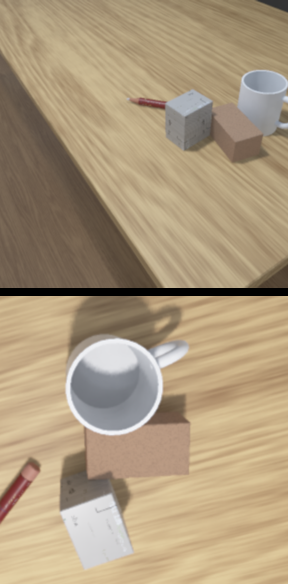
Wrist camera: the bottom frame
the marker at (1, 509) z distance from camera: 42.9 cm.
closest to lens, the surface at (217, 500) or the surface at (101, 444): The surface at (101, 444).
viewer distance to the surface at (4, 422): 42.0 cm.
